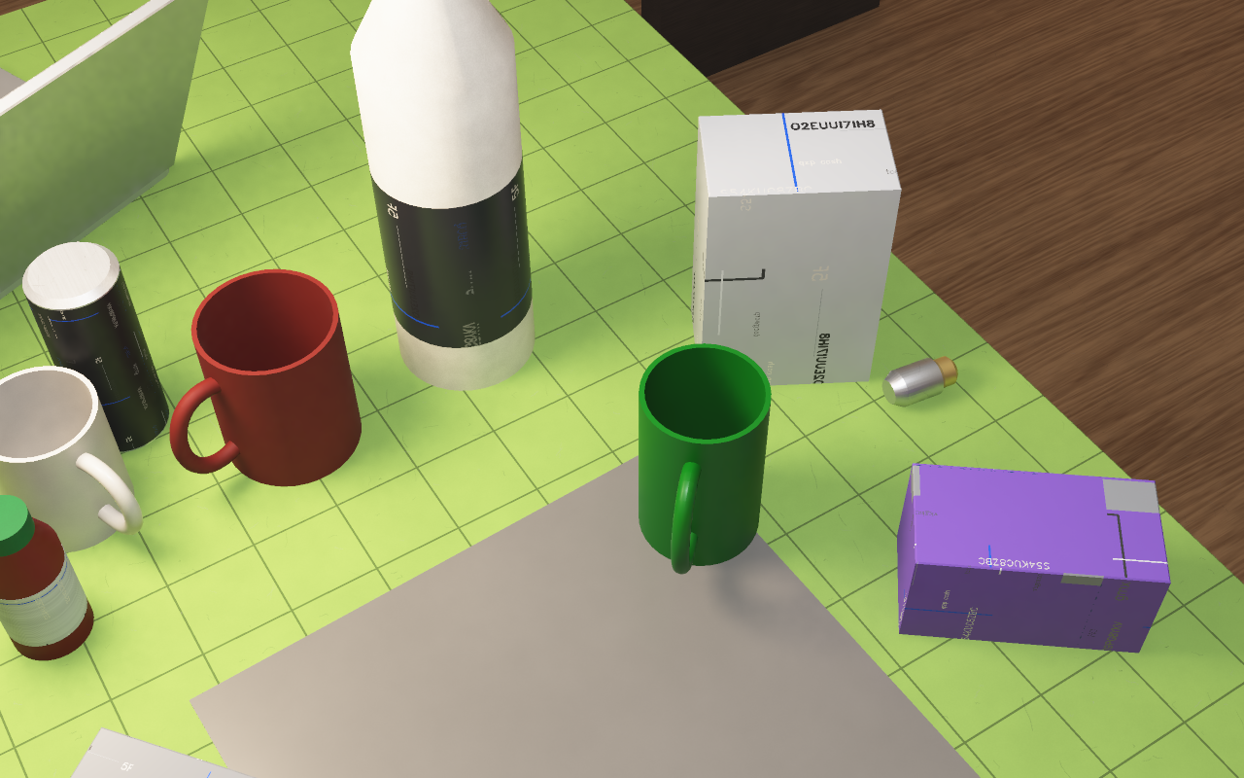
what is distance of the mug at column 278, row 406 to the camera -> Approximately 89.3 cm
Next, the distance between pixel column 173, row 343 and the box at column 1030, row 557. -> Approximately 55.5 cm
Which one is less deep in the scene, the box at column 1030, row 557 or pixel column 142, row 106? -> The box at column 1030, row 557
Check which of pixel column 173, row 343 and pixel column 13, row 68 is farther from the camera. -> Pixel column 13, row 68
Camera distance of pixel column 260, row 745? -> Approximately 83.5 cm
